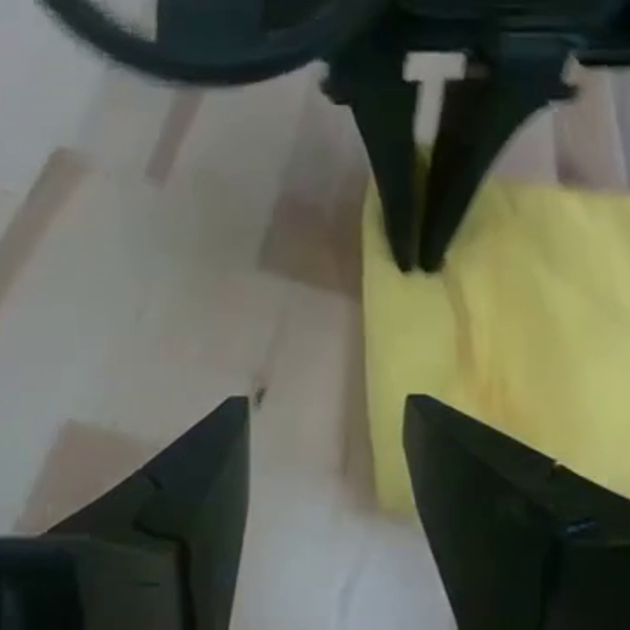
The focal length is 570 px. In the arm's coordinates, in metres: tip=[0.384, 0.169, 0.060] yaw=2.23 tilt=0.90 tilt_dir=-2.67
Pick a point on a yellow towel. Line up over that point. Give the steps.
Yellow towel: pixel (557, 335)
Spot straight below the gripper: (251, 495)
Error right in the image ≈ 0.119 m
Error up in the image ≈ 0.065 m
Image right, in the arm's axes = (cos(yaw), sin(yaw)) = (cos(2.23), sin(2.23)) = (-0.612, 0.790)
Image up, in the arm's axes = (-sin(yaw), cos(yaw)) = (-0.790, -0.612)
Move = error right · image right + error up · image up = 0.119 · (-0.612, 0.790) + 0.065 · (-0.790, -0.612) = (-0.124, 0.054) m
Target = tip + move = (0.384, 0.169) + (-0.124, 0.054) = (0.260, 0.223) m
Distance to move = √((-0.124)² + 0.054²) = 0.135 m
Lined up already (within 0.02 m)? 0.135 ≥ 0.02, so no
